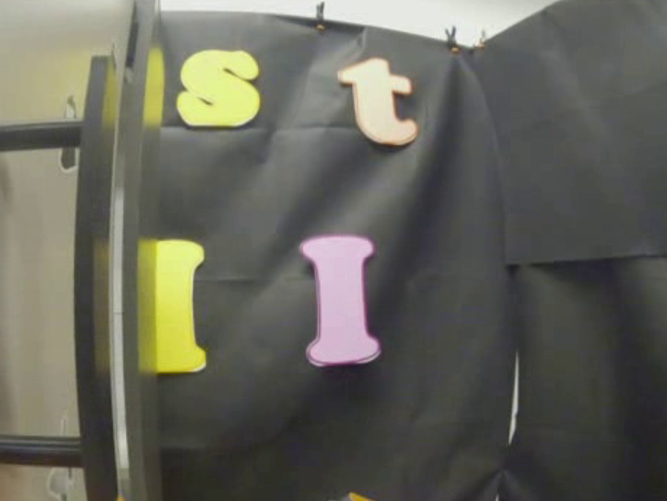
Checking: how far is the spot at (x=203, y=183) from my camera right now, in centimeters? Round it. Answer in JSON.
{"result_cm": 84}
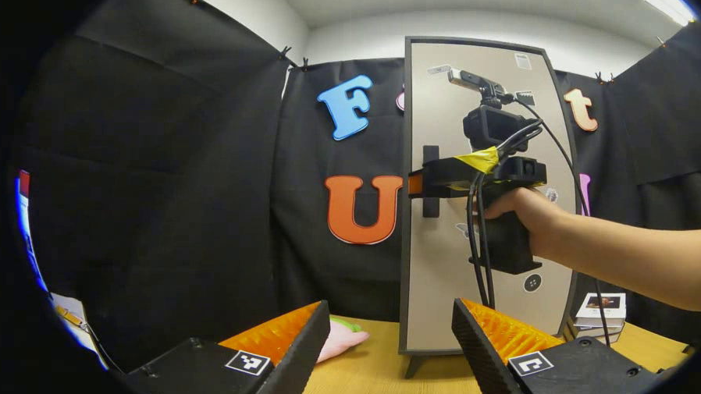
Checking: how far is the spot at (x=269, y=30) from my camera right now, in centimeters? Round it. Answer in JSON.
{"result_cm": 144}
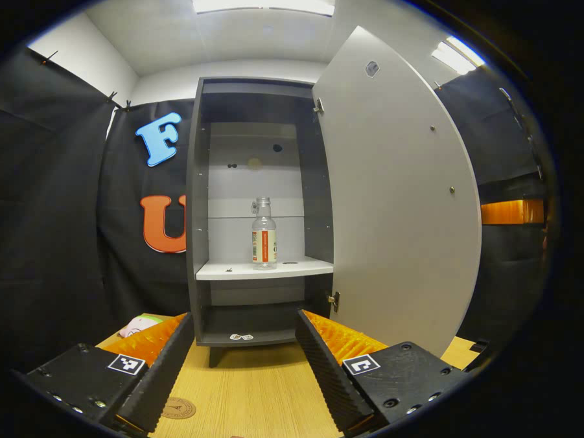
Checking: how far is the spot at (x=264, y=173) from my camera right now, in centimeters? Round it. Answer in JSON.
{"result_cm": 76}
